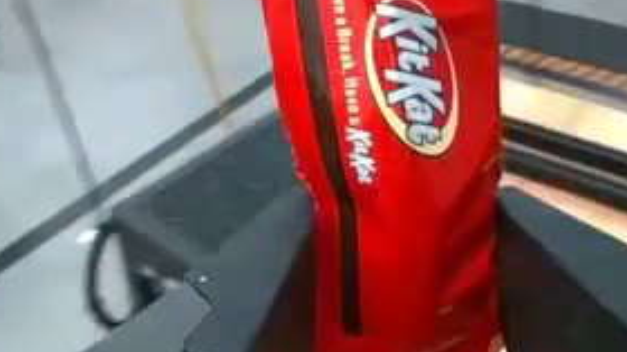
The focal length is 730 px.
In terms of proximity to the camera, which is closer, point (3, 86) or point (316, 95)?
point (316, 95)

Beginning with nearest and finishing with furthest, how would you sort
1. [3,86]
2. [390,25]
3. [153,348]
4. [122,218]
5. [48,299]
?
1. [153,348]
2. [390,25]
3. [122,218]
4. [48,299]
5. [3,86]

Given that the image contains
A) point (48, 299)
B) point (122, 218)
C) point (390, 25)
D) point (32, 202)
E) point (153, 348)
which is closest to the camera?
point (153, 348)

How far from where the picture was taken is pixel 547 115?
2.777ft

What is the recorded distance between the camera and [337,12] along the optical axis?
0.086 meters

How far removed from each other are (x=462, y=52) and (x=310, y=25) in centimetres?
1.9

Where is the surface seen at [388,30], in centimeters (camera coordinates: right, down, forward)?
(0.9, -1.7, 8.5)

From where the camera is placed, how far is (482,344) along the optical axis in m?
0.103

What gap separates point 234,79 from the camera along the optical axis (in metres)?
2.565

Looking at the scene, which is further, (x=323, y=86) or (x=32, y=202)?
(x=32, y=202)

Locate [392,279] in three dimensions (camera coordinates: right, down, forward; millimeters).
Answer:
(10, 13, 94)

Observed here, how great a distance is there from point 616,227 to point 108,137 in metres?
1.833

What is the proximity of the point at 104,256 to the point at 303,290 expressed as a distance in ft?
5.122

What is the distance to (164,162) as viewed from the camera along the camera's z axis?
217.0cm

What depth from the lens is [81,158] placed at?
214.3cm

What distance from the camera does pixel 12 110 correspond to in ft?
7.629

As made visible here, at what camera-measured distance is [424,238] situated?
93 millimetres

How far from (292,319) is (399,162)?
0.075 ft

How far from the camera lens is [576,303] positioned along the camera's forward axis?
0.252 feet

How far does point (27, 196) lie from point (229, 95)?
75.4cm

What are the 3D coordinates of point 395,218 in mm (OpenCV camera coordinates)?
(10, 5, 92)

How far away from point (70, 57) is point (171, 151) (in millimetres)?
789

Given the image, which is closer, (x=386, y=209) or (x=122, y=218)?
(x=386, y=209)
